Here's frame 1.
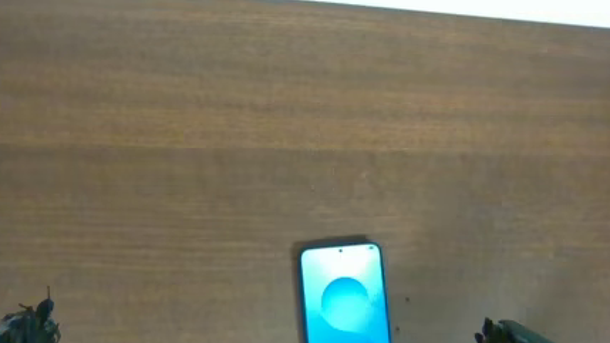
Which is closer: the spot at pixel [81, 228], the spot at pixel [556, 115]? spot at pixel [81, 228]
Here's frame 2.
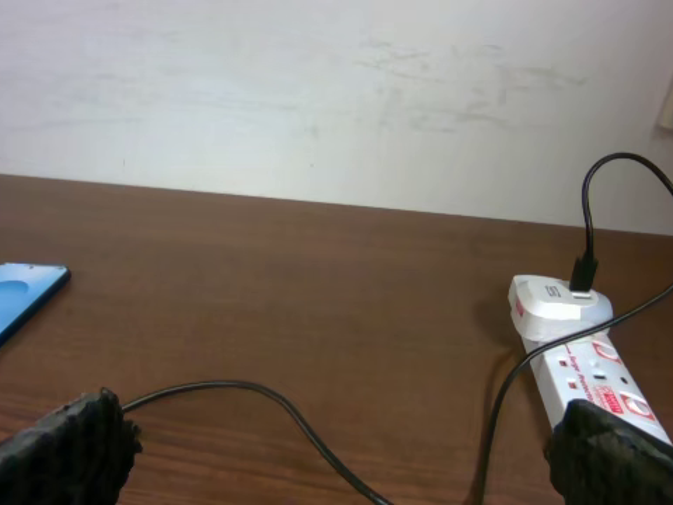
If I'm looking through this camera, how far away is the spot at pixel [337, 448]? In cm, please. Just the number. 29.0
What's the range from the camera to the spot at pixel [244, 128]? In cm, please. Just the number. 60.2
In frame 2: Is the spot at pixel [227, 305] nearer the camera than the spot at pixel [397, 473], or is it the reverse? spot at pixel [397, 473]
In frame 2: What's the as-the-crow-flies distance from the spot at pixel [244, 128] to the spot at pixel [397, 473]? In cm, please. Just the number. 46.9
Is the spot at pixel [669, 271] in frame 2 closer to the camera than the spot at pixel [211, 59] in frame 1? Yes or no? no
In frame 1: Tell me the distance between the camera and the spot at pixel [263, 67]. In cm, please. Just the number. 43.1
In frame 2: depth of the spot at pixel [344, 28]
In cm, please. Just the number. 53.4
